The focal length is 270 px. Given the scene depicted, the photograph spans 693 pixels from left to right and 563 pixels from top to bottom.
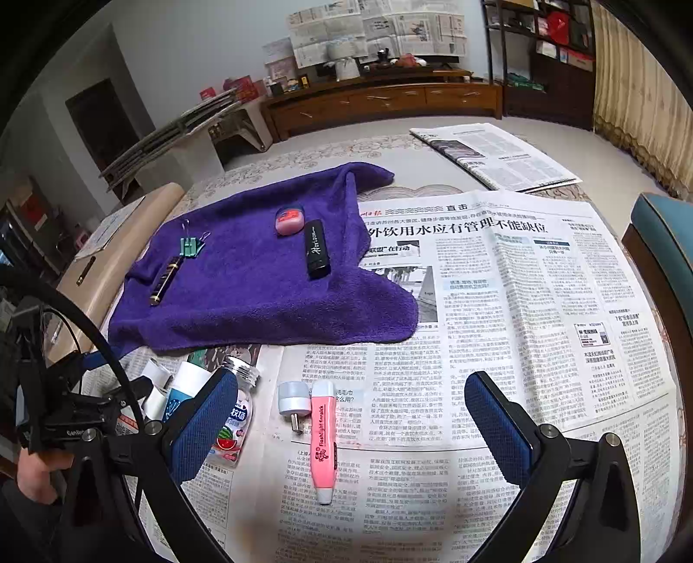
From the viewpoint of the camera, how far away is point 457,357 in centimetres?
18.1

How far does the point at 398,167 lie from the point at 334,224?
160 mm

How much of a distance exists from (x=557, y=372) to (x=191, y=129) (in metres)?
1.558

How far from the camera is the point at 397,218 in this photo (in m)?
0.288

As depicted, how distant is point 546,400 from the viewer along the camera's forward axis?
0.460ft

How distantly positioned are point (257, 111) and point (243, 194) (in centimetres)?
188.7

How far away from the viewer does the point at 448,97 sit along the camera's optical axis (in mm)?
1455

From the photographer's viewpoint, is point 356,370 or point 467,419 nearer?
point 467,419

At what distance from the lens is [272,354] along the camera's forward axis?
0.708 ft

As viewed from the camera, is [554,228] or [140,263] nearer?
[554,228]

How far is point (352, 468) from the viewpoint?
0.150 meters

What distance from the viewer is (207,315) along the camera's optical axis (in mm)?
208

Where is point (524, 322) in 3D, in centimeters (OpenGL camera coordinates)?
(13.8, -2.1, -18.1)

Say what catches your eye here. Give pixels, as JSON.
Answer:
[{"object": "black cable", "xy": [93, 329]}]

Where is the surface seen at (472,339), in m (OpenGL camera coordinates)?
(0.092, -0.033, -0.187)

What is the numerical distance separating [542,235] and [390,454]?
258 mm

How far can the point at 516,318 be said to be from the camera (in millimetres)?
185

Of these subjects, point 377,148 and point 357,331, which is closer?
point 357,331
